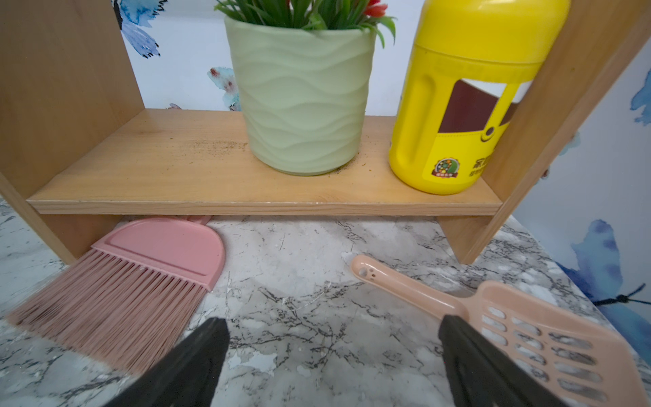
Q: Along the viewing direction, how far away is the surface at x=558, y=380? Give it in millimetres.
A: 155 millimetres, roughly.
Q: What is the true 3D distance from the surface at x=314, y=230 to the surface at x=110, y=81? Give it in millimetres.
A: ~235 millimetres
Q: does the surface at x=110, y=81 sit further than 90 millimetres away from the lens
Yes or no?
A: yes
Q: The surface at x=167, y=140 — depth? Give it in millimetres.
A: It's about 217 millimetres away.
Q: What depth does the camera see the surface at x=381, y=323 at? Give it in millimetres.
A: Estimated at 178 millimetres.
